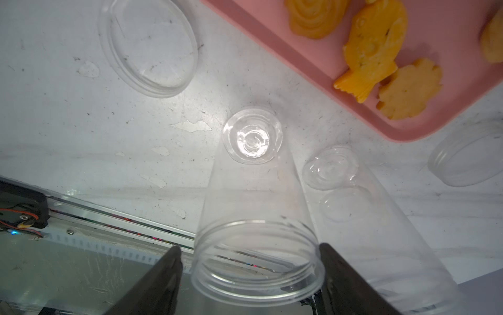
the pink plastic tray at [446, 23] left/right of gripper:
Right.
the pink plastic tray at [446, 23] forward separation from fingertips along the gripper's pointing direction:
8.7cm.
